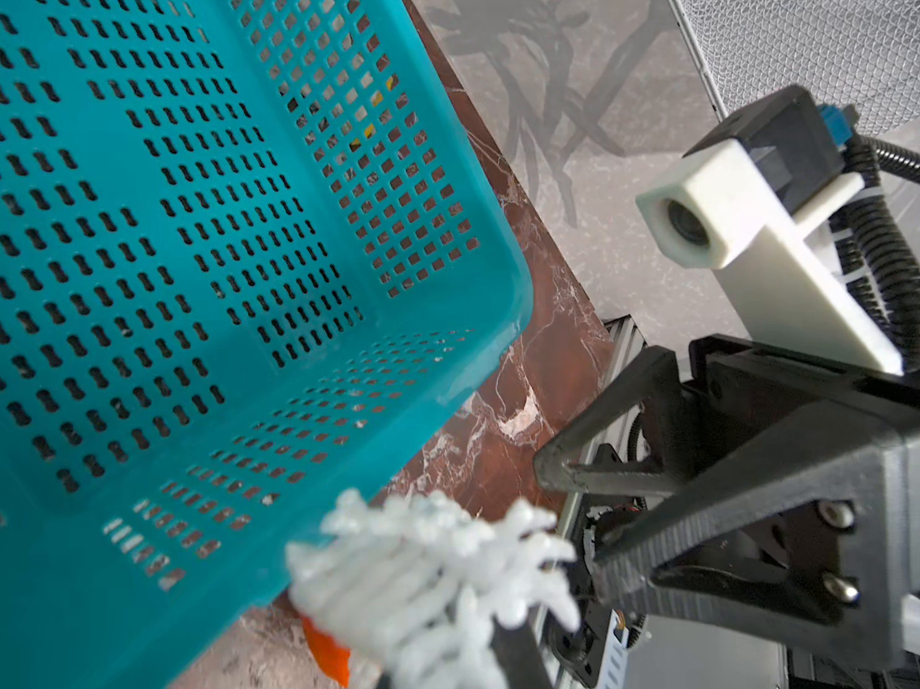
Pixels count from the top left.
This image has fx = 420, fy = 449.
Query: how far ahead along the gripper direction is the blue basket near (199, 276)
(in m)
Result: 0.150 metres
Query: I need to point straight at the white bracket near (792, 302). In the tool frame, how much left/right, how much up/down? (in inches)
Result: right 4.2 inches, then up 1.5 inches
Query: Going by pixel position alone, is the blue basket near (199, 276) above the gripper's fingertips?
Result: yes
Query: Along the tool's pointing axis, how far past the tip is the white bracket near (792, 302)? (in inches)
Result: 2.5 inches
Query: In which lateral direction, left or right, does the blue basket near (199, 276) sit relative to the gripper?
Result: left
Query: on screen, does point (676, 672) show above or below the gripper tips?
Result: below
